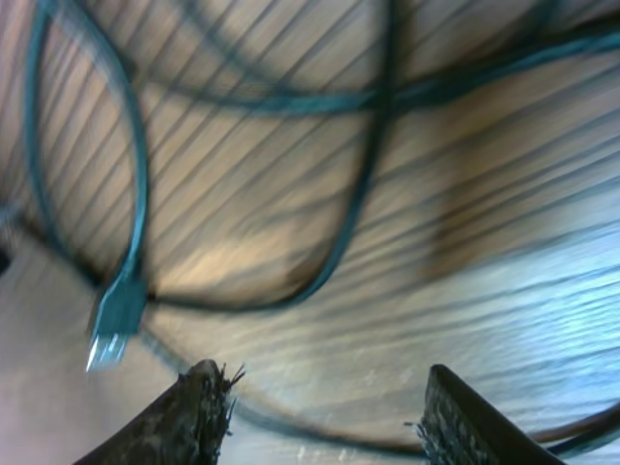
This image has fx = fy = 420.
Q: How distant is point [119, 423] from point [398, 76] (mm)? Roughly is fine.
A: 230
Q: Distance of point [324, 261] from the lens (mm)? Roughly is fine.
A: 124
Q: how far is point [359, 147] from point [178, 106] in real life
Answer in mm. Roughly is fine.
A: 55
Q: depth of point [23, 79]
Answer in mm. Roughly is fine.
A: 142
